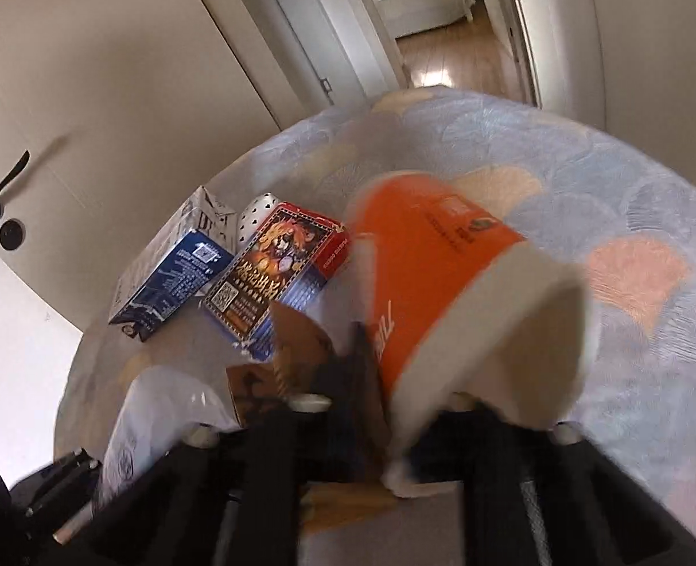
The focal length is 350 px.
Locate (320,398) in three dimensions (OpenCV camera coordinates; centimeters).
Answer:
(-0.7, 2.8, 8.4)

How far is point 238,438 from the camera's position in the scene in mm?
80

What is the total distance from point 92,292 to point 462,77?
2.274 m

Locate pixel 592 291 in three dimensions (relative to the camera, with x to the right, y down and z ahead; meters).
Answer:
(0.097, 0.006, 0.118)

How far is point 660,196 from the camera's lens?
0.379ft

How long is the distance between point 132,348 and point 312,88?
7.267ft

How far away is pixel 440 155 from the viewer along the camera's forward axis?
8.17 inches

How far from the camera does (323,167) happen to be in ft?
0.869

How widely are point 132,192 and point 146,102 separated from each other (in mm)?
212

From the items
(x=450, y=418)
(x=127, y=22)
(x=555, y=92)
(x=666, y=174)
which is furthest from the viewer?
(x=555, y=92)

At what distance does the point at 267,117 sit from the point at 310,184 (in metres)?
0.867

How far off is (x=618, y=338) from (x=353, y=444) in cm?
10.3

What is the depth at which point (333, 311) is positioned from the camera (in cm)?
17.9

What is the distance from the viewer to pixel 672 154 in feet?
1.176

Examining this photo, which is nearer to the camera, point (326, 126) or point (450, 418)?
point (450, 418)

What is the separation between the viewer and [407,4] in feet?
8.298

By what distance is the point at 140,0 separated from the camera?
53.0 cm

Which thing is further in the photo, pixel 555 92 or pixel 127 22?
pixel 555 92

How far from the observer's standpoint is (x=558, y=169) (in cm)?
15.6

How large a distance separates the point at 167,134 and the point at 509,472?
871mm

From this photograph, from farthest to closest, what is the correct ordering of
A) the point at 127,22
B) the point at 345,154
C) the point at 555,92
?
the point at 555,92
the point at 127,22
the point at 345,154

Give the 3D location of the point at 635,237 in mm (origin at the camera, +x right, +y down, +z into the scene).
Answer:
(124, -17, 116)

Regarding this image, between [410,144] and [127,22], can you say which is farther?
[127,22]
